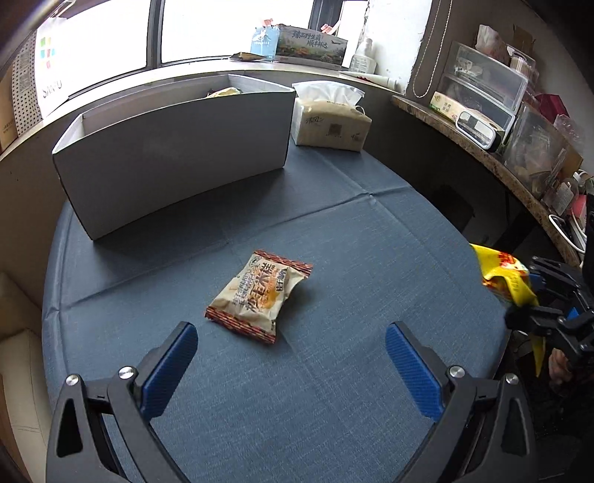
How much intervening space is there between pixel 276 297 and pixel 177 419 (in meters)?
0.122

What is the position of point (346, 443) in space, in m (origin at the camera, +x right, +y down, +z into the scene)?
(0.039, 0.135, 0.122)

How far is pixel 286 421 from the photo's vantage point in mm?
130

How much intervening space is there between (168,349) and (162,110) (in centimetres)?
20.7

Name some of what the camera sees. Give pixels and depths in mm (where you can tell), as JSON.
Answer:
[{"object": "brown snack packet", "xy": [260, 295], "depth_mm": 169}, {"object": "yellow snack pouch", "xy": [507, 279]}, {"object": "tissue pack", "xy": [329, 119], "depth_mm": 346}, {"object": "grey open box", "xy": [175, 152], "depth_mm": 201}]

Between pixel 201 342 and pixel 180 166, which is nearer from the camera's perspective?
pixel 201 342

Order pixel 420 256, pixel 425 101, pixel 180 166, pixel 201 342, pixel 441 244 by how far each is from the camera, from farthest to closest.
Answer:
pixel 425 101
pixel 441 244
pixel 420 256
pixel 180 166
pixel 201 342

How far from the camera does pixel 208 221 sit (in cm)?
23.5

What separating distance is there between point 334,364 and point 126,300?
18.8 cm

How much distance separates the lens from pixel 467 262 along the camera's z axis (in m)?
0.264

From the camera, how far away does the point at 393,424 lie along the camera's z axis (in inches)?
5.22

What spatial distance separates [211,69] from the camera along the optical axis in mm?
330

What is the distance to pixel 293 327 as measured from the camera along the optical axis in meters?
0.177

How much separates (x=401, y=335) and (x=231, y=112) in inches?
10.09

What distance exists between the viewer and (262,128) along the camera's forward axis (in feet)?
0.820

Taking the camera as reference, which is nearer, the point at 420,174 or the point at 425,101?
the point at 425,101

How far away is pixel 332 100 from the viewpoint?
350mm

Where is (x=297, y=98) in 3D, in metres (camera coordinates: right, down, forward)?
(0.009, -0.308, 0.367)
